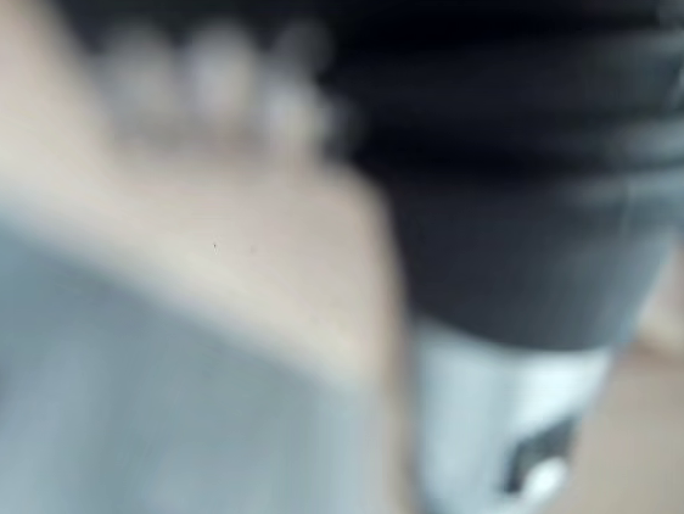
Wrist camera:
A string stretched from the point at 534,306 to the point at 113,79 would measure 4 inches.
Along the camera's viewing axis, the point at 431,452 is 4 inches out.
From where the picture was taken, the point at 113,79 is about 3 inches away.
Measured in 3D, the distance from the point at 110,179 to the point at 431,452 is 5 inches.
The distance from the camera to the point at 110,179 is 5 inches.
